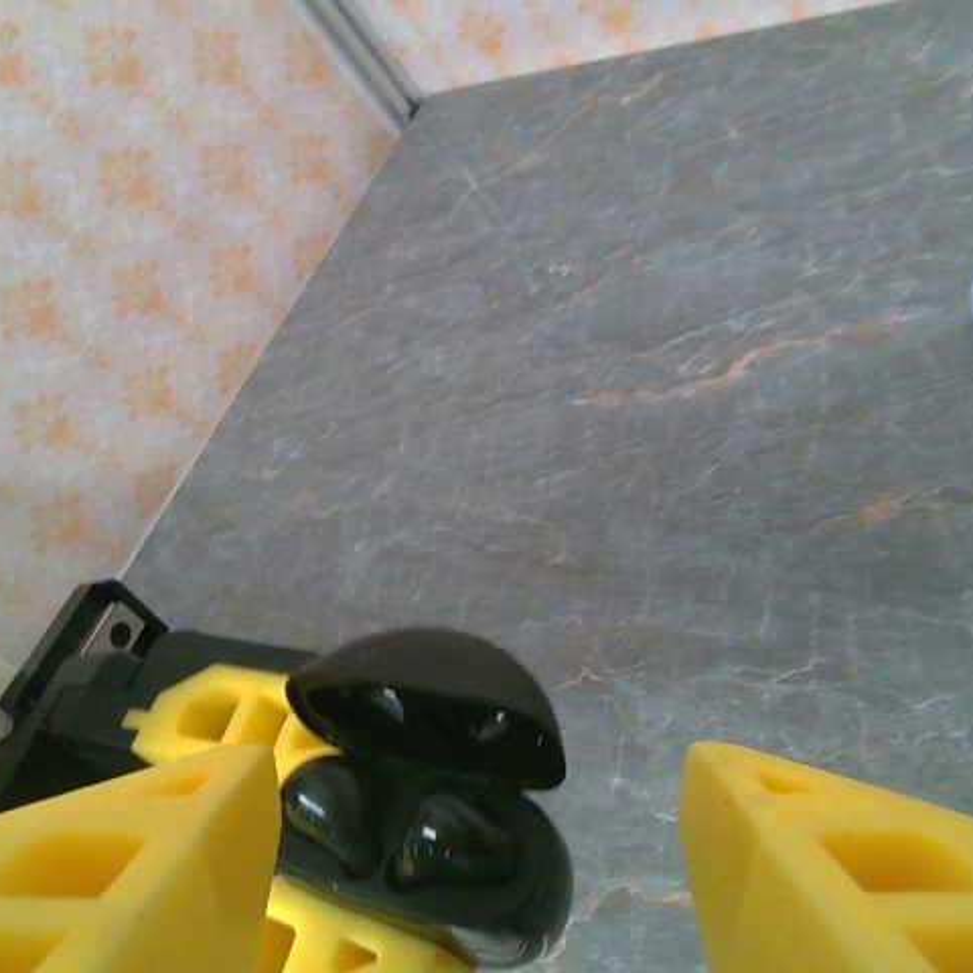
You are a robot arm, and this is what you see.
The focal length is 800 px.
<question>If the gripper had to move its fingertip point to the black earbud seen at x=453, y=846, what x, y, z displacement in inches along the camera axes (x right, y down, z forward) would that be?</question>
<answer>(-0.1, 0.6, 0.7)</answer>
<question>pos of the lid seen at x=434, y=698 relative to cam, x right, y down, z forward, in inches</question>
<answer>(-0.2, 1.3, 4.6)</answer>
